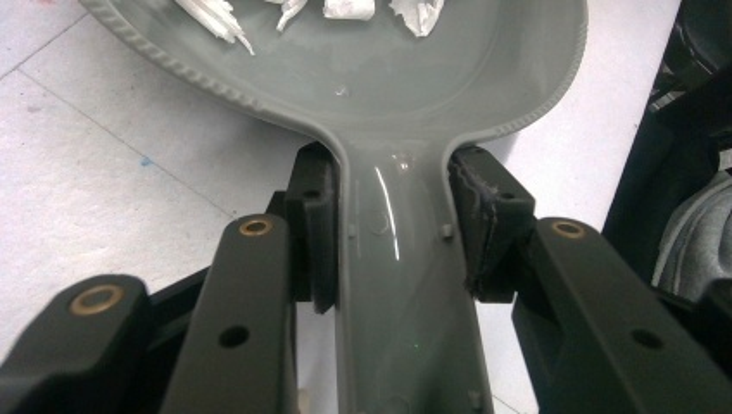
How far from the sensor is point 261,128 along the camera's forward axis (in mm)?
126

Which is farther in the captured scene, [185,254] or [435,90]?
[435,90]

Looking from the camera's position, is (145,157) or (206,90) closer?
(206,90)

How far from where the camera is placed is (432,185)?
9.7 centimetres

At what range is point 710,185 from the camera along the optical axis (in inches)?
11.92

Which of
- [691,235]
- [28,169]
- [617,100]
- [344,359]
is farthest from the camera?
[691,235]

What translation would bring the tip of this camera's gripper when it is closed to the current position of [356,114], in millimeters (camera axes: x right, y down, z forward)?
(-8, -27, 21)

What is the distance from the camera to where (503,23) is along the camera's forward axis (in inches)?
6.02

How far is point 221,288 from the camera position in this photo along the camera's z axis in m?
0.06

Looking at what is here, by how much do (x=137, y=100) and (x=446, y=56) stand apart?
110 millimetres

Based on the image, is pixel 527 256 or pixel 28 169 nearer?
pixel 527 256

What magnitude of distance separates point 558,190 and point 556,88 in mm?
54

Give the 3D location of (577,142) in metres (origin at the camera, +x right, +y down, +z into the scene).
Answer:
(0.098, -0.030, 0.172)

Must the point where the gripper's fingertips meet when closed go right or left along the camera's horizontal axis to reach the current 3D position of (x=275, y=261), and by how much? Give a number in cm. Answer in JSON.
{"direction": "left", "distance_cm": 2.1}

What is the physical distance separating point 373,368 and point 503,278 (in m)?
0.04

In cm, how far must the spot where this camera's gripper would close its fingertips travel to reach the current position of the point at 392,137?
1.6

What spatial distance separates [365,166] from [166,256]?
63 millimetres

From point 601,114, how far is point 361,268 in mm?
163

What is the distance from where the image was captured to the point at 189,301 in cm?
7.2

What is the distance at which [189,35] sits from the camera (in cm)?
11.4

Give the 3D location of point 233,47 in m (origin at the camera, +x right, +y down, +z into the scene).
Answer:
(-0.043, -0.052, 0.121)

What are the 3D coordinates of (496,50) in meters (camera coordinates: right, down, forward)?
(0.052, -0.063, 0.150)

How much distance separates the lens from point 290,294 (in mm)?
66

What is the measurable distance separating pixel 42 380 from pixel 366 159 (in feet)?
0.25

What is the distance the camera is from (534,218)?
3.20 inches

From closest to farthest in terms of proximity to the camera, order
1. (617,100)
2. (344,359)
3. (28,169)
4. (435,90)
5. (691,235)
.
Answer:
(344,359), (28,169), (435,90), (617,100), (691,235)

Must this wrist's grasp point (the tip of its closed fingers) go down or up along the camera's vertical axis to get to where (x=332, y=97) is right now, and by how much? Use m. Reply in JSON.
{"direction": "up", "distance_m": 0.033}
